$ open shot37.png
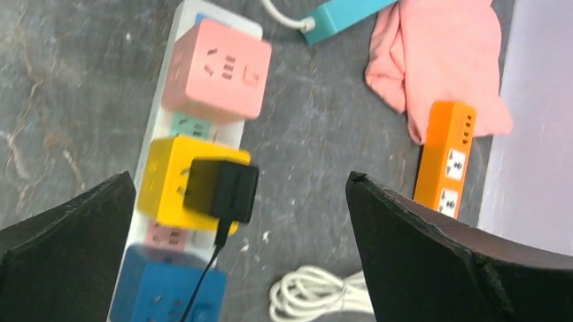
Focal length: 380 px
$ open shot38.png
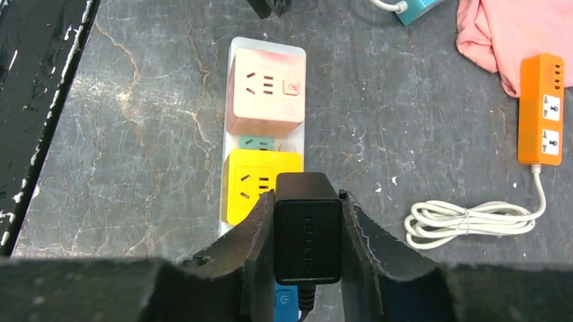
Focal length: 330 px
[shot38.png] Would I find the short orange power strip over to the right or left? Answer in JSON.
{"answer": "right"}
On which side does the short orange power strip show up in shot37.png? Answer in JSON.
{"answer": "right"}
